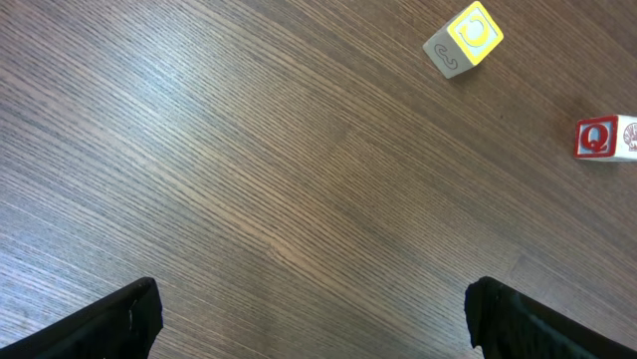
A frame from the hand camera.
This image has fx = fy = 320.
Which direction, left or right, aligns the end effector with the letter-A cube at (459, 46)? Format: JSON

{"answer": "right"}

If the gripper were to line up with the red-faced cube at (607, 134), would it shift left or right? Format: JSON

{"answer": "right"}

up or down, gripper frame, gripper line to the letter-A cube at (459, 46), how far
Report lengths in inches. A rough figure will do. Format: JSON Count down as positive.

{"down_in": -2}

